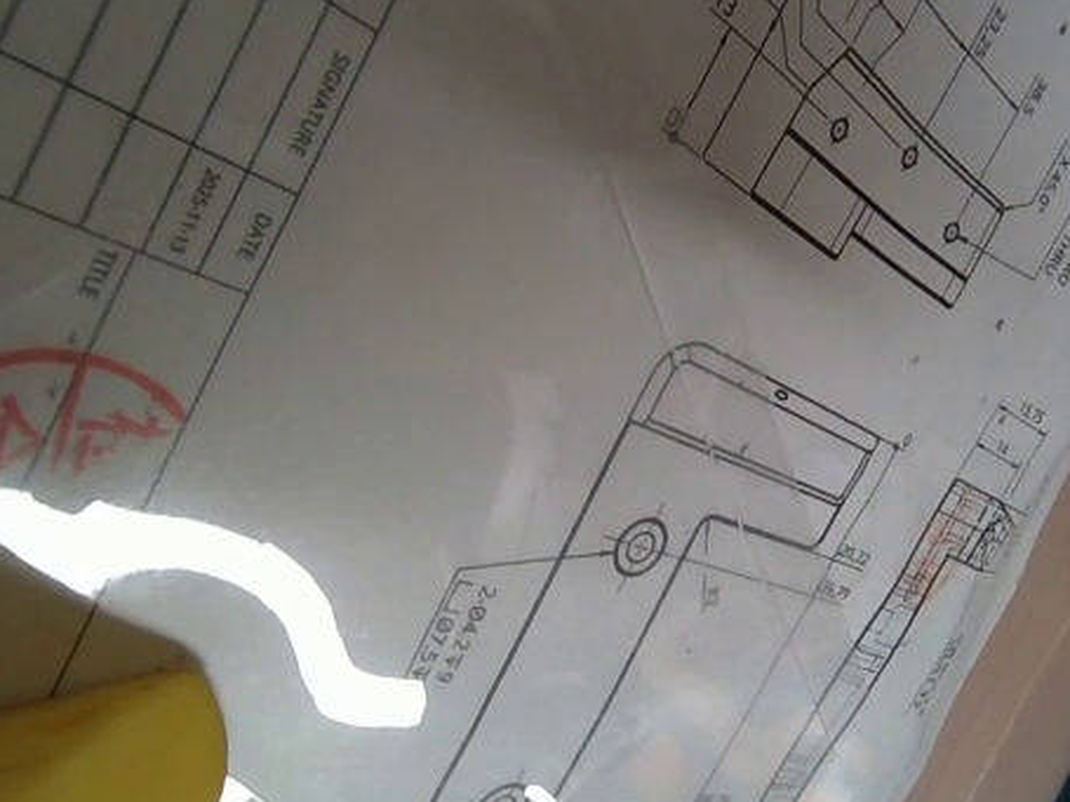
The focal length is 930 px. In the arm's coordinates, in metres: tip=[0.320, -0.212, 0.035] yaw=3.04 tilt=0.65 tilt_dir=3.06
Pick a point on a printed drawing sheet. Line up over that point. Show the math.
Printed drawing sheet: pixel (591, 281)
Spot straight below the gripper: (522, 595)
Gap right in the image ≈ 0.010 m
Gap up in the image ≈ 0.037 m
Image right, in the arm's axes = (cos(yaw), sin(yaw)) = (cos(3.04), sin(3.04)) = (-0.995, 0.101)
Image up, in the arm's axes = (-sin(yaw), cos(yaw)) = (-0.101, -0.995)
Move = gap right × image right + gap up × image up = 0.010 × (-0.995, 0.101) + 0.037 × (-0.101, -0.995) = (-0.014, -0.036) m
Target = tip + move = (0.320, -0.212) + (-0.014, -0.036) = (0.306, -0.248) m
Length of the move = √((-0.014)² + (-0.036)²) = 0.039 m
Lined up before moving (within 0.02 m)? 0.039 ≥ 0.02, so no
